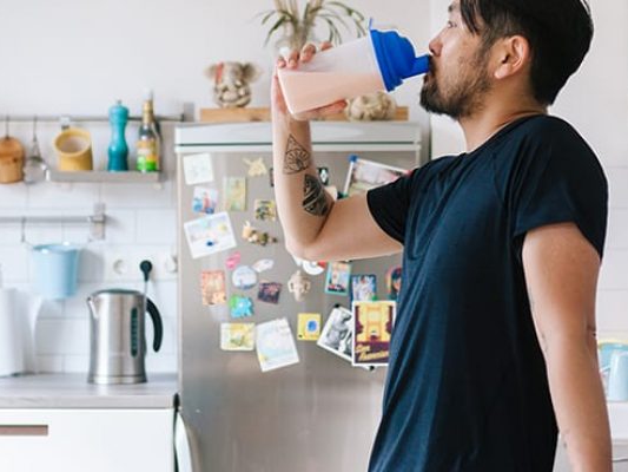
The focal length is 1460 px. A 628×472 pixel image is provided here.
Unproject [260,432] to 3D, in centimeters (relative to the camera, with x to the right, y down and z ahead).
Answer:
(-14, 53, 394)

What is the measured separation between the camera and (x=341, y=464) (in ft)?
12.9

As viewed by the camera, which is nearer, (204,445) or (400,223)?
(400,223)

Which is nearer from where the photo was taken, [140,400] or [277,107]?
[277,107]

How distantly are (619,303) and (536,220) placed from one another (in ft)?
7.91

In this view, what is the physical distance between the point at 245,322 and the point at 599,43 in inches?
48.4

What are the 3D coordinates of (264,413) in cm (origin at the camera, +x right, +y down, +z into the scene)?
(-13, 48, 394)

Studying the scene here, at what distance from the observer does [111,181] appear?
432cm

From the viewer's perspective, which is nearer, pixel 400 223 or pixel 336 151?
pixel 400 223

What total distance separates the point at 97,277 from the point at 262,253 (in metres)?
0.78

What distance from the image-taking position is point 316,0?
409 centimetres

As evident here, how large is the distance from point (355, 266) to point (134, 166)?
892mm

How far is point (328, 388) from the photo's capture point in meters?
3.94

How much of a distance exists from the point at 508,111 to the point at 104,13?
2779 millimetres

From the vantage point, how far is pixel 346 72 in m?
1.97

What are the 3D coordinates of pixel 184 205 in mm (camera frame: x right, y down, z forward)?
(-345, -81, 3962)

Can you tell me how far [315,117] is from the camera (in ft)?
6.81

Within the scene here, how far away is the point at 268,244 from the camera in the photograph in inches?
154

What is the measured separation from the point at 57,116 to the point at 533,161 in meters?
2.94

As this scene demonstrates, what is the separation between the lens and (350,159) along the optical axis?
3.87 meters

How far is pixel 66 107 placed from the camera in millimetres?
4483
